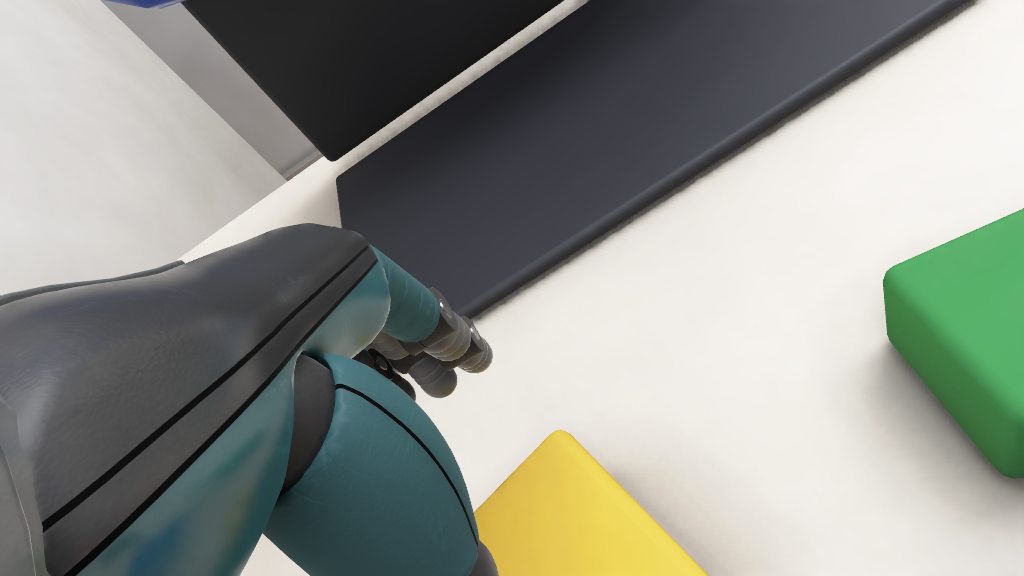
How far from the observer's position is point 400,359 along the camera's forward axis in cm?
21.0

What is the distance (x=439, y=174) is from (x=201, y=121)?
1.39 meters

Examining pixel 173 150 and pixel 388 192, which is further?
pixel 173 150

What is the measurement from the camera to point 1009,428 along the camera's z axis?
0.18 metres

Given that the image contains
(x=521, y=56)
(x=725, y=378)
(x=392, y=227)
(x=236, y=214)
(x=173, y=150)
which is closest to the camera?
(x=725, y=378)

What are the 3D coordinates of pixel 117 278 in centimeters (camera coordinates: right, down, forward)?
(-5.7, -0.1, 8.4)

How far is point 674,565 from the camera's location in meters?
0.19

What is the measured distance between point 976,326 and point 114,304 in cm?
23.1

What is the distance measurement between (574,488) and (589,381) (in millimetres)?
92

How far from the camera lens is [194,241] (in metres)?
1.23

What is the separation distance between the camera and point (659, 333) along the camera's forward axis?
30.6 centimetres

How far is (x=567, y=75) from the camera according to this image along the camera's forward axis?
1.591ft

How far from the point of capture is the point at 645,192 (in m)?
0.36

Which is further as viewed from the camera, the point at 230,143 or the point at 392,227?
the point at 230,143

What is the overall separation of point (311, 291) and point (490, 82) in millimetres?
486

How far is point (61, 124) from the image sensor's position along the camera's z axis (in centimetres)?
106.4

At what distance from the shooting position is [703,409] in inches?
10.62

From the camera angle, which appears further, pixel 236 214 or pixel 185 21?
pixel 185 21

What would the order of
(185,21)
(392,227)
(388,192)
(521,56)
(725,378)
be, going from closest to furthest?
1. (725,378)
2. (392,227)
3. (388,192)
4. (521,56)
5. (185,21)

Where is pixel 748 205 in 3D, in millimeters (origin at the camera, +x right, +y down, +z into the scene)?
(133, -46, 328)

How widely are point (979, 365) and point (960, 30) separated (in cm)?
24.8

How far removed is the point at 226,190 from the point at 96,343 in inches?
63.01

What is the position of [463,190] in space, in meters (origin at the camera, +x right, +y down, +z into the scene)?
(-0.038, -0.076, 0.457)
